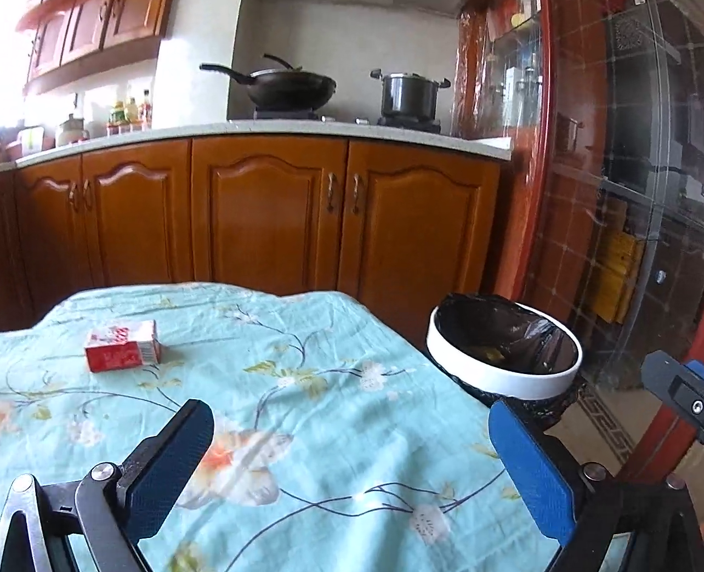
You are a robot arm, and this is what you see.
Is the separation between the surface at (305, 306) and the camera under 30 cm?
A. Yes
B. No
B
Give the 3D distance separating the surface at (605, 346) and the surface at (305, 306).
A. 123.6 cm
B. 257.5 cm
A
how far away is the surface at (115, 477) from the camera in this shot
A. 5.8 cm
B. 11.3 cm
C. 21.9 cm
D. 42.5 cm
A
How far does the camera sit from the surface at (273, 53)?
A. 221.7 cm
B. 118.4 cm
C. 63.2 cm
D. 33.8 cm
B
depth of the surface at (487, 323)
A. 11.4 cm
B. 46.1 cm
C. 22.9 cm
B
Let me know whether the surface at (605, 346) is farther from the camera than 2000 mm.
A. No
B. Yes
A
